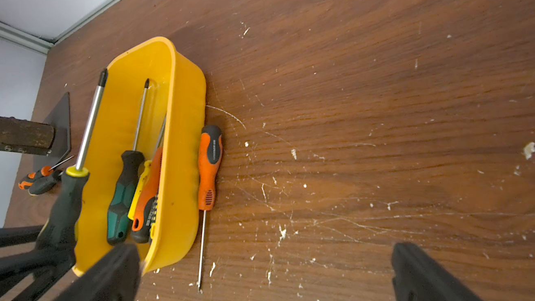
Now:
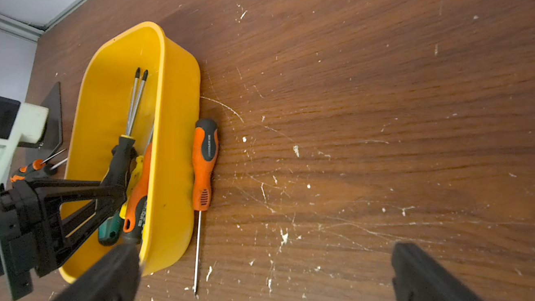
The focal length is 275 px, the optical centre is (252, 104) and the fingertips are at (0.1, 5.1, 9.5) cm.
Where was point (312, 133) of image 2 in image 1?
[308, 138]
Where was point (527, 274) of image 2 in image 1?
[493, 257]
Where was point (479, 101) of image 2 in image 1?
[452, 109]
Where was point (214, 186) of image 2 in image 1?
[218, 187]
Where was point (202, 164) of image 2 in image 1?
[207, 167]
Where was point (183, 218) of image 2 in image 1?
[190, 217]
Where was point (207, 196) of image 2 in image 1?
[211, 196]
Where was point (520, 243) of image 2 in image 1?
[487, 231]
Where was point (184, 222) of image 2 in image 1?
[190, 221]
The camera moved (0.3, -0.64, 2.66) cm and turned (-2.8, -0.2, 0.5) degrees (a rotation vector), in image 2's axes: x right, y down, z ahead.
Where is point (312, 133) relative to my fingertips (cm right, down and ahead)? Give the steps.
In image 1: (308, 138)
Lens distortion: small
With the camera's turn undone = (308, 138) rotated by (2.8, 0.2, -0.5) degrees = (309, 124)
Disparity in y = 124 - 133 = -9 px, too small to triangulate
Depth ~ 23.8 cm
Right of the camera = (x - centre x) * depth / focal length = (312 - 252) * 23.8 / 275 = 5.2 cm
Down from the camera = (y - centre y) * depth / focal length = (133 - 104) * 23.8 / 275 = 2.5 cm
From the fingertips = (right, down, depth) - fingertips = (5.2, 2.5, 23.8) - (0.1, 5.1, 9.5) = (5.1, -2.6, 14.3) cm
Between the fingers? no
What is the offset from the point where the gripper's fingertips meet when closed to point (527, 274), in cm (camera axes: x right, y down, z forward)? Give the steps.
In image 1: (493, 257)
Lens distortion: small
With the camera's turn undone = (493, 257) rotated by (2.8, 0.2, -0.5) degrees = (490, 238)
Disparity in x = 490 - 527 = -37 px
Pixels from centre = 490 - 252 = 238 px
Depth = (focal length * move right - pixels from centre * move ahead) / disparity = (275 * 0.3 - 238 * 2.66) / (-37) = (82.5 - 633.08) / (-37) = -550.58 / (-37) = 14.9 cm
Right of the camera ~ 14.9 cm
Down from the camera ~ 8.7 cm
From the fingertips = (right, down, depth) - fingertips = (14.9, 8.7, 14.9) - (0.1, 5.1, 9.5) = (14.8, 3.6, 5.4) cm
Between the fingers? no
